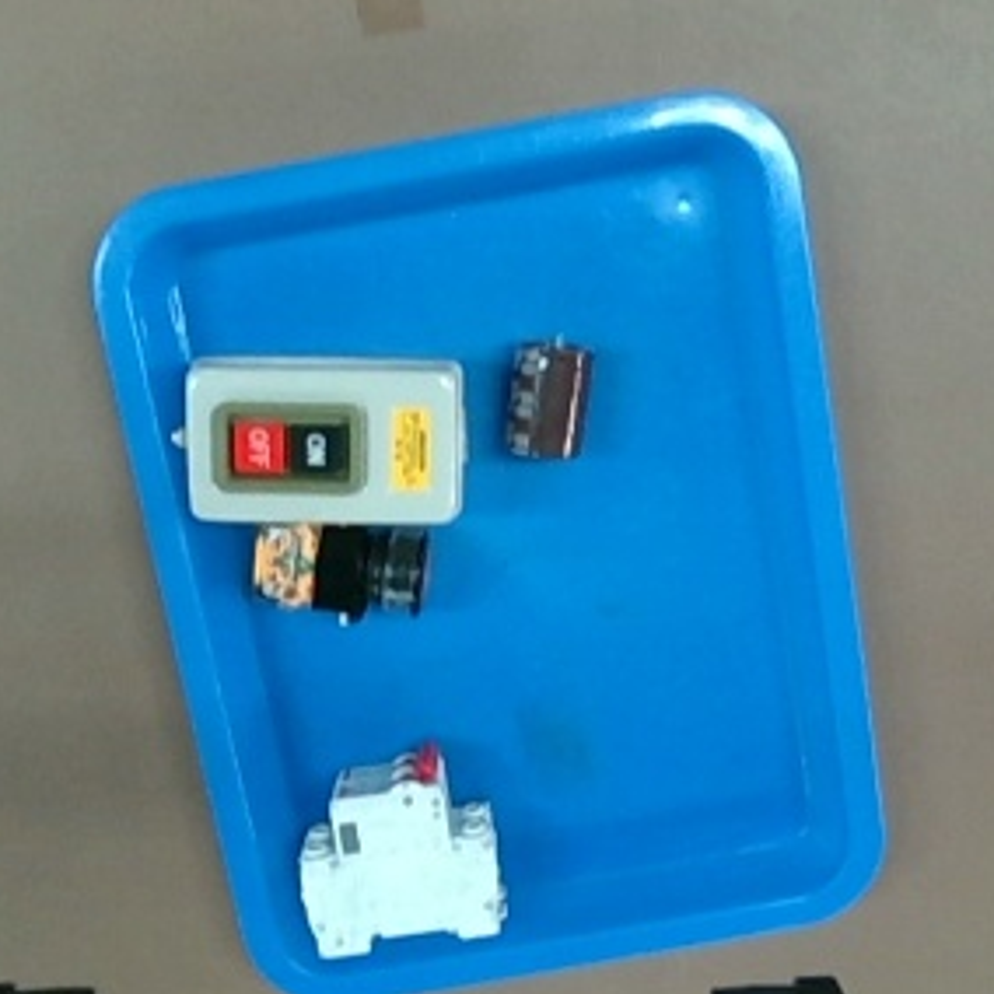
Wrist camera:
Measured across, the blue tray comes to 26.0 cm.
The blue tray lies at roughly 56.1 cm from the camera.
